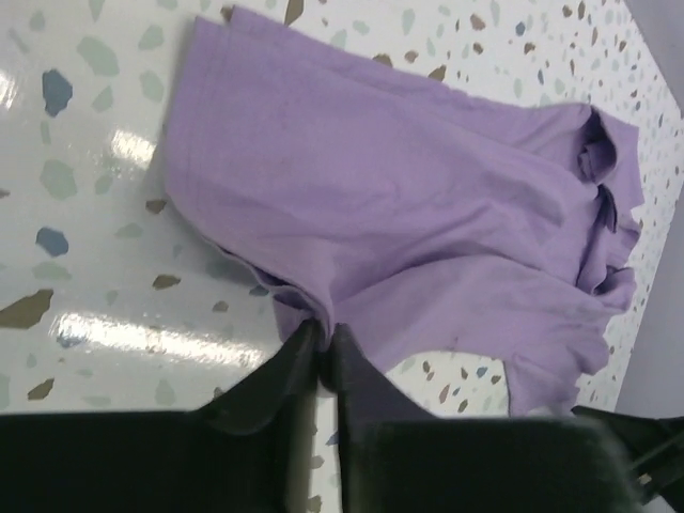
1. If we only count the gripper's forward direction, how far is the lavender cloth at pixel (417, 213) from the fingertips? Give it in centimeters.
18.2
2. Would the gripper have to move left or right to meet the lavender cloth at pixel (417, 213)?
right
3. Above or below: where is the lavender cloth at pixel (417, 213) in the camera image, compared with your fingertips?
above
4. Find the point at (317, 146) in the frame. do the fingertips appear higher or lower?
lower
